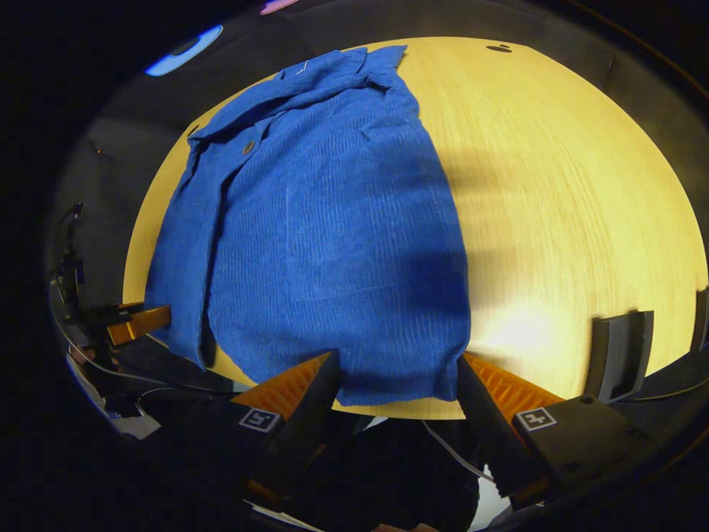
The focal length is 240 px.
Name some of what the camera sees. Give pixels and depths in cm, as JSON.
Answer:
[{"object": "jacket", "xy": [327, 236], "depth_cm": 17.1}]

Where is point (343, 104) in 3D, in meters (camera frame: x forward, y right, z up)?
(0.207, -0.022, 0.204)

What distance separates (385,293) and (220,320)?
0.522 feet

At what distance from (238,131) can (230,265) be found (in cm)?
24.8

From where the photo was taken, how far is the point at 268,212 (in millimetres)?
200

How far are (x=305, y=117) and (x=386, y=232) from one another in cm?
18.9

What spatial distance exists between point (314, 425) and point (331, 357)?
57 mm

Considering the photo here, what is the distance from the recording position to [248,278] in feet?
0.626

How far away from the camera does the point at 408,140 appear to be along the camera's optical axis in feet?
0.527

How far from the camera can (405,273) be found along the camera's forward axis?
14.3cm

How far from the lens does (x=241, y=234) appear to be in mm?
205

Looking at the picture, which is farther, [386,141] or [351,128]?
[351,128]

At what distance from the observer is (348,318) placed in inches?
5.90

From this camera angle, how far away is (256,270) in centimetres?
19.0

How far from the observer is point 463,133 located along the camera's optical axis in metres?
0.157

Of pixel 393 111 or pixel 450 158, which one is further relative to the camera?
pixel 393 111

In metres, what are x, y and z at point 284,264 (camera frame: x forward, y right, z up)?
(0.180, -0.055, 0.001)
